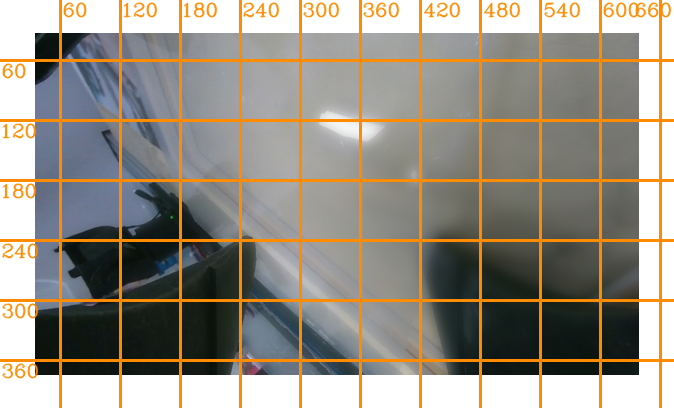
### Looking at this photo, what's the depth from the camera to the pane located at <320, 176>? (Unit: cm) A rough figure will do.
19 centimetres.

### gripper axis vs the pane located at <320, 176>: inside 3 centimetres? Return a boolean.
True

